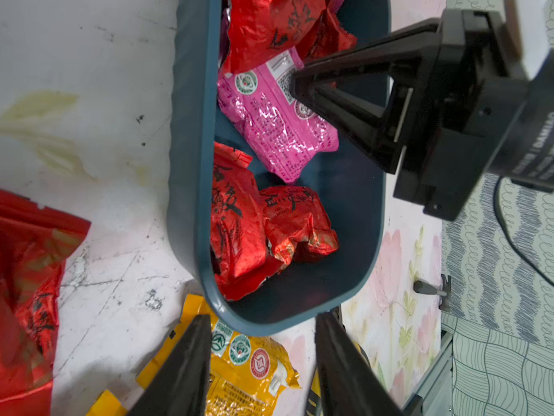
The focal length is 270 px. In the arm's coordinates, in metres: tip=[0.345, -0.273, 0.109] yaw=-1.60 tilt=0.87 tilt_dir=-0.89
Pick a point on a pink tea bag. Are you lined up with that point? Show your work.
Pink tea bag: pixel (276, 127)
Where the gripper would land if lowered straight down: (222, 306)
Error right in the image ≈ 0.055 m
Error up in the image ≈ 0.085 m
Image right, in the arm's axes = (cos(yaw), sin(yaw)) = (cos(-1.60), sin(-1.60)) = (-0.029, -1.000)
Image up, in the arm's axes = (-sin(yaw), cos(yaw)) = (1.000, -0.029)
Move = error right × image right + error up × image up = 0.055 × (-0.029, -1.000) + 0.085 × (1.000, -0.029) = (0.083, -0.057) m
Goal = tip + move = (0.345, -0.273) + (0.083, -0.057) = (0.428, -0.330) m
Length of the move = √(0.083² + (-0.057)²) = 0.101 m
Lined up (within 0.02 m)? 0.101 ≥ 0.02, so no
